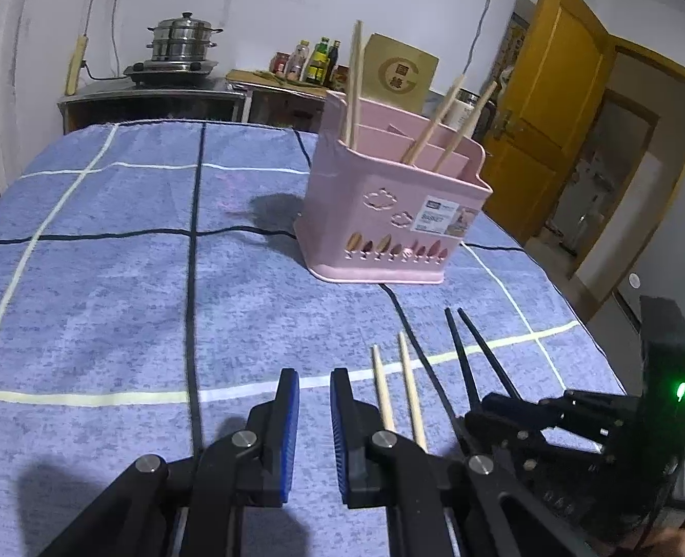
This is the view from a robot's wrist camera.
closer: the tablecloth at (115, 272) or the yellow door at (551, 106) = The tablecloth.
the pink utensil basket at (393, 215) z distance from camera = 242 mm.
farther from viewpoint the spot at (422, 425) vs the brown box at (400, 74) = The brown box at (400, 74).
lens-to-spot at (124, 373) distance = 143 mm.
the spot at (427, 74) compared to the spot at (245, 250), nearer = The spot at (245, 250).
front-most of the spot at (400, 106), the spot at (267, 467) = The spot at (267, 467).
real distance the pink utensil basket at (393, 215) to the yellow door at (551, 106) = 1792 mm.
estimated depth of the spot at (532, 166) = 1538 mm.
